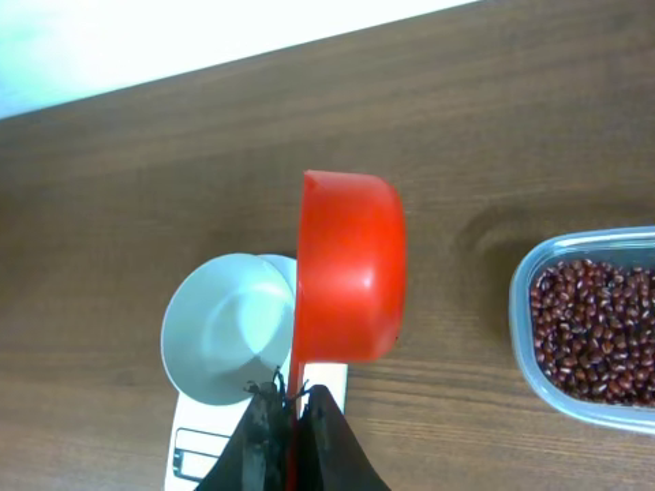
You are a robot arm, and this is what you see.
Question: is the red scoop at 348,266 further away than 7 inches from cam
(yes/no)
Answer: No

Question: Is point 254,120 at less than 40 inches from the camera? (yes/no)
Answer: Yes

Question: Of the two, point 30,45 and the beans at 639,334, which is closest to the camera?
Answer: The beans at 639,334

